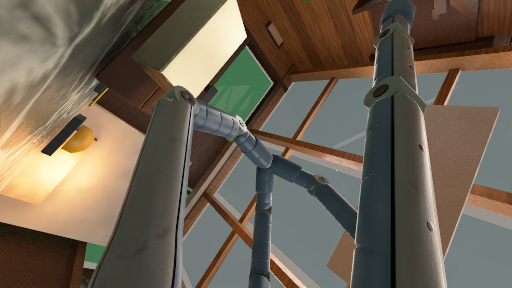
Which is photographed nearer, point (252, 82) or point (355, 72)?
point (355, 72)

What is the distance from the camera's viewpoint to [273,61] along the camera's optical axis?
167.01 inches

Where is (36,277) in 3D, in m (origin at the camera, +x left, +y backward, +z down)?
(2.218, -1.942, 1.349)

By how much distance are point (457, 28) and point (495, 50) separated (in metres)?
0.466

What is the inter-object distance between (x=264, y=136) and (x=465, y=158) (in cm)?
267.3

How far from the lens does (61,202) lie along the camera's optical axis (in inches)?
86.08

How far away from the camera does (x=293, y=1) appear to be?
3.289m

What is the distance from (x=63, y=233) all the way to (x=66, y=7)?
327.9 centimetres

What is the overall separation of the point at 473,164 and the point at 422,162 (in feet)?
6.900

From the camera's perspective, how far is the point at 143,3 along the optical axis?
0.170 meters

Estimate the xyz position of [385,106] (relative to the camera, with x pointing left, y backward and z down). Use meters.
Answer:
(-0.041, -0.061, -0.012)

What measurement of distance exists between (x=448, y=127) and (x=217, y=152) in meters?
3.287

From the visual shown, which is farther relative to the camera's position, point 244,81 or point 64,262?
point 244,81

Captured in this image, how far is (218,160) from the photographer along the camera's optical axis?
12.101ft

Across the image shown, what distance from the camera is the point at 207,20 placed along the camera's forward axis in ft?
0.531

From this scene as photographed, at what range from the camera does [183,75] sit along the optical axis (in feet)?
0.549

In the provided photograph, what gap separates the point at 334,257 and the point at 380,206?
194.0 cm

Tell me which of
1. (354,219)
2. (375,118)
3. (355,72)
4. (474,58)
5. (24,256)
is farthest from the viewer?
(355,72)

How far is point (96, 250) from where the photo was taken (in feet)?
10.708

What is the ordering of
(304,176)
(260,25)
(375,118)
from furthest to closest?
(260,25)
(304,176)
(375,118)

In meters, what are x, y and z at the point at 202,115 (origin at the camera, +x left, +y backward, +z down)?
(0.024, -0.088, -0.013)

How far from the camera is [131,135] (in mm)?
2456

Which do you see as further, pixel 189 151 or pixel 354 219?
pixel 354 219
